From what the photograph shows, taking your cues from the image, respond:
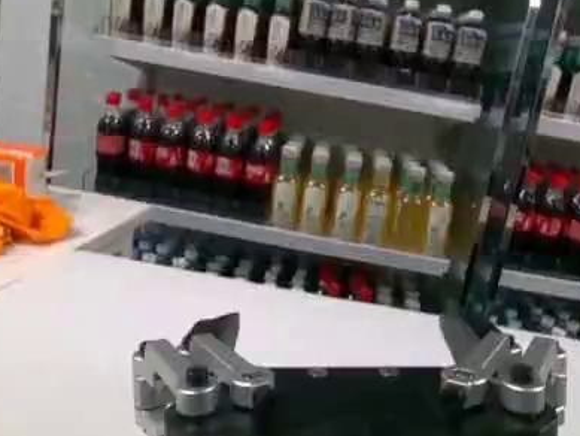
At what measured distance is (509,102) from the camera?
3.150 feet

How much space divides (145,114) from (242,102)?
1.056 ft

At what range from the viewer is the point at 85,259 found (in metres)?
0.627

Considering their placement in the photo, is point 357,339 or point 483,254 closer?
point 357,339

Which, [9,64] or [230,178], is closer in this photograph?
[230,178]

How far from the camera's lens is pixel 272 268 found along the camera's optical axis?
1.299 metres

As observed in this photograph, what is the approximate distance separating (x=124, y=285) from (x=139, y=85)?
3.287ft

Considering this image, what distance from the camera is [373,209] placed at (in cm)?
113.1

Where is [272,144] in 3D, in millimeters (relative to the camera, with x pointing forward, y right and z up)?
(1132, -40, 170)

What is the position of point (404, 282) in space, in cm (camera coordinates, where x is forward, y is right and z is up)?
(132.0, 31.0, -17.4)

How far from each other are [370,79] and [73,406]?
3.100 ft

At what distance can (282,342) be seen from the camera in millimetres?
507

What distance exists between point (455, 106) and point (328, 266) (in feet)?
1.682

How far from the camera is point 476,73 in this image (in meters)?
1.092

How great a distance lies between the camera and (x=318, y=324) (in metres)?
0.558

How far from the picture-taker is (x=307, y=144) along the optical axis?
4.134 ft

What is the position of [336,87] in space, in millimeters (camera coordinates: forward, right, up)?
(1082, 103, 290)

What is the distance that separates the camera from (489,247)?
3.357 feet

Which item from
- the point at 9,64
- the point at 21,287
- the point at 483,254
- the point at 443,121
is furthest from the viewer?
the point at 9,64

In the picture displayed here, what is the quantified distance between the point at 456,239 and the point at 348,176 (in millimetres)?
283

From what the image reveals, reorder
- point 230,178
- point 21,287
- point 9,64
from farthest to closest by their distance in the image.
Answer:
point 9,64, point 230,178, point 21,287

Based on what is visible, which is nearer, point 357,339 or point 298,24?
point 357,339

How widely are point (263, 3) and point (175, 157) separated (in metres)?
0.404
